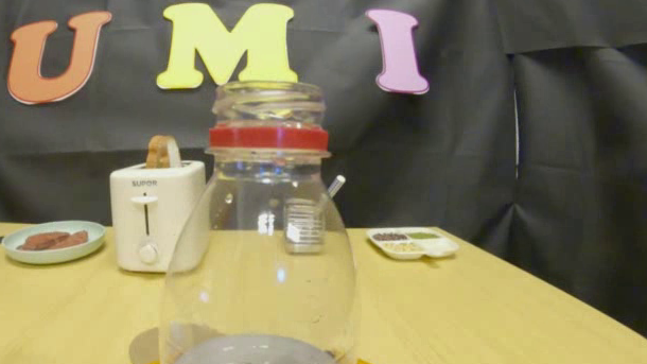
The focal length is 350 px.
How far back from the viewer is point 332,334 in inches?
3.40

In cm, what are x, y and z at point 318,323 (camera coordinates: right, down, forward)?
(0.0, 4.2, 8.4)

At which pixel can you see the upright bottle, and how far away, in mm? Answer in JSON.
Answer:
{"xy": [258, 327], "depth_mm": 78}

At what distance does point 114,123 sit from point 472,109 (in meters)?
0.93

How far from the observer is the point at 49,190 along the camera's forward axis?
642 mm

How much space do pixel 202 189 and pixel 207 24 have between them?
1.744 feet

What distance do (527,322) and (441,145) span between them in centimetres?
63.1

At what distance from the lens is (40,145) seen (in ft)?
2.08

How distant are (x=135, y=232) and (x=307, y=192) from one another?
0.39 metres

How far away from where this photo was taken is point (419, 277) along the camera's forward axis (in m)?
0.48

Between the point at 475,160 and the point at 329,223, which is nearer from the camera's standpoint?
the point at 329,223

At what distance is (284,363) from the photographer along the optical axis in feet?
0.26

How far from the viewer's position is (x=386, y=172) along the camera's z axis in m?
0.85

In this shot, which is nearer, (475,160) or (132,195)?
(132,195)

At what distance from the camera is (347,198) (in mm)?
827

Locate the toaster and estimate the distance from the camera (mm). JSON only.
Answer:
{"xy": [156, 215], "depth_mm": 403}

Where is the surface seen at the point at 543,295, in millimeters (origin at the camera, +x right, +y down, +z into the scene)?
(336, 170, 411)

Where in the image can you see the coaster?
[150, 349]

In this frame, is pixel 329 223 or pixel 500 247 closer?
pixel 329 223

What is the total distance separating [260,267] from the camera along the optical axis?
0.08 meters
